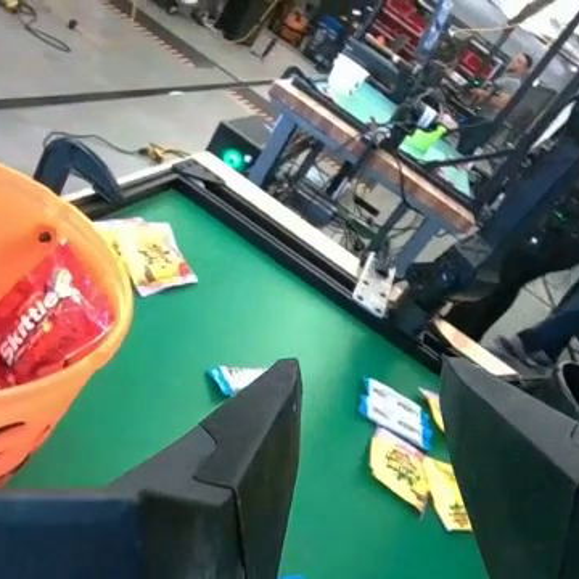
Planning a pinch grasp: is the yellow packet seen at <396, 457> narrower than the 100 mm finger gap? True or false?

True.

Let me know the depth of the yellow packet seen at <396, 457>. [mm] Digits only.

512

